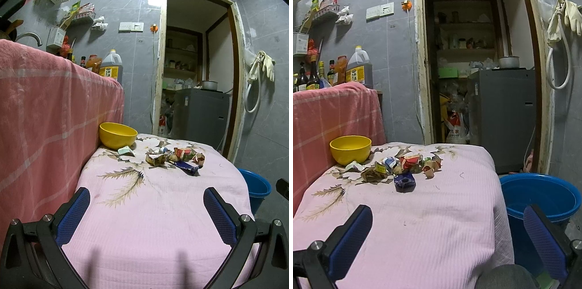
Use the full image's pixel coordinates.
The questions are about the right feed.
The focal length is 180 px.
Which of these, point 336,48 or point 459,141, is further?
point 459,141

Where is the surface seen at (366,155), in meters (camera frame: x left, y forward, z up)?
(0.219, 0.514, -0.032)

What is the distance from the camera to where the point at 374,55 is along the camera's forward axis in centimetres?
86.1

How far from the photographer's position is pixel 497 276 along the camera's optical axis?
0.174 meters

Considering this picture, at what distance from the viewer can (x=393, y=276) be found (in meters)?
0.163

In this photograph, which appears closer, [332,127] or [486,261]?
[486,261]

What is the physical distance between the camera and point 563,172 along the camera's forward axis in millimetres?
896

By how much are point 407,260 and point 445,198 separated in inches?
5.38

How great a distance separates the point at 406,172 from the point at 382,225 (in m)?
0.183

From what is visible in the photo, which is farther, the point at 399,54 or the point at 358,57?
the point at 399,54

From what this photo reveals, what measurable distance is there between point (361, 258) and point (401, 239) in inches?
2.61

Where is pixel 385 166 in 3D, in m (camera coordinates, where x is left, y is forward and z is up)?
(0.131, 0.427, -0.052)

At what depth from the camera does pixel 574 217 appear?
0.727 metres

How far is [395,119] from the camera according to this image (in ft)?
3.126

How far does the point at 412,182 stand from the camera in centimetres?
34.7

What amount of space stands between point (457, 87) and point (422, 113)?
1.132 m

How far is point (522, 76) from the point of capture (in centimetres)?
118.3
